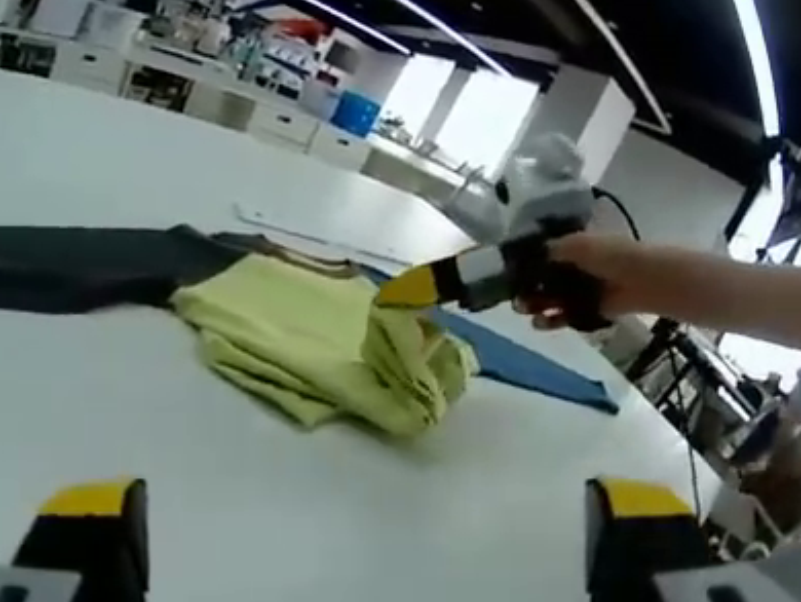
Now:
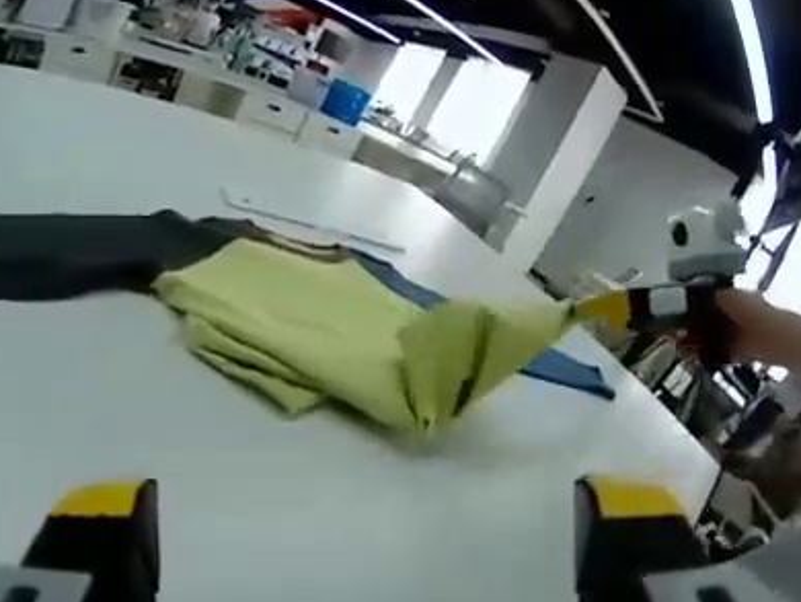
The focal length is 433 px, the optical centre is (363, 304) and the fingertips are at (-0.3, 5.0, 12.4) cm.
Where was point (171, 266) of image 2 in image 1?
[187, 281]
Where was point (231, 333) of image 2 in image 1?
[246, 348]
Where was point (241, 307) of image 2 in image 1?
[255, 322]
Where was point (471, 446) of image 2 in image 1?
[475, 457]
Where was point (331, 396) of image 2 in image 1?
[345, 410]
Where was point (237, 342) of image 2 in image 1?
[252, 356]
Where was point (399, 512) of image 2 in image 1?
[405, 520]
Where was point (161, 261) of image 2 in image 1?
[177, 277]
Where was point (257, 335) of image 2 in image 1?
[271, 350]
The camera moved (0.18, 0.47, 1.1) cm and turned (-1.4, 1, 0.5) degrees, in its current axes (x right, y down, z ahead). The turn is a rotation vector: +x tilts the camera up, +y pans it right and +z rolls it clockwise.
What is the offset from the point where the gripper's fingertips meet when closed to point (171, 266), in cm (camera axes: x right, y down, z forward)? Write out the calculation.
In image 1: (187, 281)
Lens distortion: small
Corrected for the turn = (187, 281) rotated by (1.4, -1, -0.5) degrees = (178, 272)
Disparity in x = 178 − 171 = 7 px, too small to triangulate
Depth ≈ 32.6 cm
Right of the camera ≈ -15.6 cm
Down from the camera ≈ -3.1 cm
Offset = (right, down, depth) − fingertips = (-15.6, -3.1, 32.6) − (-0.3, 5.0, 12.4) = (-15.3, -8.1, 20.2) cm
Between the fingers? no
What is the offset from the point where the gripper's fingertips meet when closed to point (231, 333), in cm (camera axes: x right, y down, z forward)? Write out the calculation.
In image 1: (246, 348)
Lens distortion: small
Corrected for the turn = (246, 348) rotated by (1.4, -1, -0.5) degrees = (238, 339)
Disparity in x = 238 − 231 = 7 px, too small to triangulate
Depth ≈ 29.0 cm
Right of the camera ≈ -9.2 cm
Down from the camera ≈ 2.0 cm
Offset = (right, down, depth) − fingertips = (-9.2, 2.0, 29.0) − (-0.3, 5.0, 12.4) = (-8.9, -3.0, 16.6) cm
Between the fingers? no
